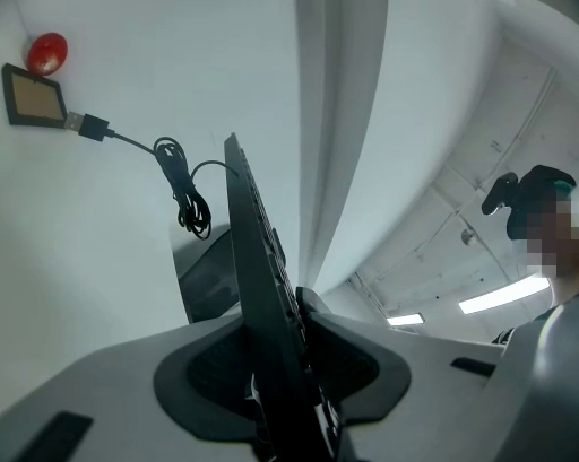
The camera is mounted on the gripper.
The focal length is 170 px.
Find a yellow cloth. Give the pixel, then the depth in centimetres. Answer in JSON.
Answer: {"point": null, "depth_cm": null}
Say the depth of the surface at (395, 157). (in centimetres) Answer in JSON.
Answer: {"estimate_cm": 51.8}
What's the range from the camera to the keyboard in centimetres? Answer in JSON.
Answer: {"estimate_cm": 10.2}
